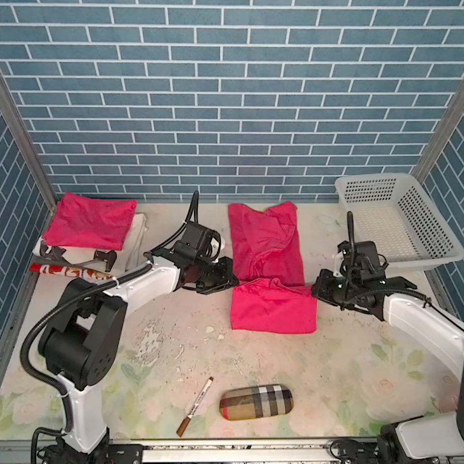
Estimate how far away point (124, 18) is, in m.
0.831
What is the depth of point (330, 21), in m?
0.835
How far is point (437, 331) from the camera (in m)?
0.531
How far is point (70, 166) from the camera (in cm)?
115.8
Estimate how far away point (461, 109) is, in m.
0.988
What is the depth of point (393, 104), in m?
0.995
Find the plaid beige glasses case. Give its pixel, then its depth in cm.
(263, 401), 80.0 cm
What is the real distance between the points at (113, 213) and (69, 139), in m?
0.247
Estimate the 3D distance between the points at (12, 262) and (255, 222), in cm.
70.9
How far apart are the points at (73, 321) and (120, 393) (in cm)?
37.4
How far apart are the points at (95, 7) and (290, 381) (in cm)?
95.8
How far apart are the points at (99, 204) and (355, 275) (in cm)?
75.9
